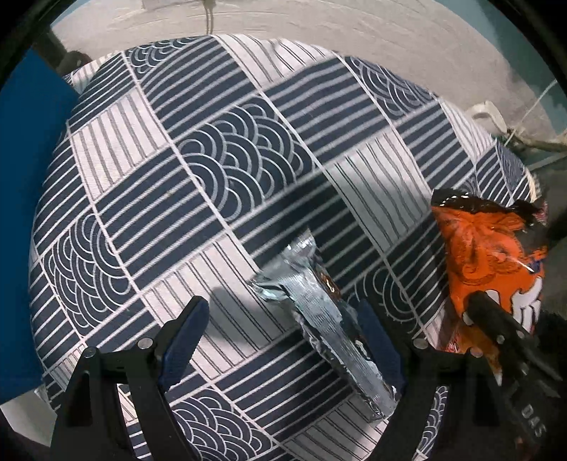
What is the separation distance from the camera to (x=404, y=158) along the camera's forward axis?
14.7 centimetres

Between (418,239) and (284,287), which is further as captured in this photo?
(418,239)

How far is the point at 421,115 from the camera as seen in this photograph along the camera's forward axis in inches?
5.60

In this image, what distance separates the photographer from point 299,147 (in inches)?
5.49

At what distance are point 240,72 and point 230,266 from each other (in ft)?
0.45

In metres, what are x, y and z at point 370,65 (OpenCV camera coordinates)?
(0.074, -0.141, 0.136)

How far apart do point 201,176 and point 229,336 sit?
4.04 inches

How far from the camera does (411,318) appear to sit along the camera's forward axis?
0.14 metres

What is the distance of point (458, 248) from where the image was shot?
0.322 ft

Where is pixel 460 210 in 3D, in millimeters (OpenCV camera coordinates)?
(101, -12, 95)

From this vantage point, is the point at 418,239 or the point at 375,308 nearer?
the point at 375,308

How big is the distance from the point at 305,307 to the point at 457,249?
97 mm

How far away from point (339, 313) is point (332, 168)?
0.304ft

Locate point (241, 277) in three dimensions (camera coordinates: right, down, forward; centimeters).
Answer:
(-2.5, 2.8, 12.8)

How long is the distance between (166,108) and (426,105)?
213 millimetres

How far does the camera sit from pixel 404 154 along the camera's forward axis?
0.15 metres

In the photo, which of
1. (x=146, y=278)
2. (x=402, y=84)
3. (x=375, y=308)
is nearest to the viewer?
(x=375, y=308)

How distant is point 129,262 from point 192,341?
0.07 metres

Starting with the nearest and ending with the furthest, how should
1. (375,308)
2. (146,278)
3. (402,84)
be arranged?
(375,308) → (146,278) → (402,84)

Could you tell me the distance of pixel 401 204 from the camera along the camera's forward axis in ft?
0.48

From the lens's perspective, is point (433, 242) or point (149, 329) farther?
point (433, 242)

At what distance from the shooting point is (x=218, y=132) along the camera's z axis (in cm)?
13.3

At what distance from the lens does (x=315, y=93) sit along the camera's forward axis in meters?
0.14
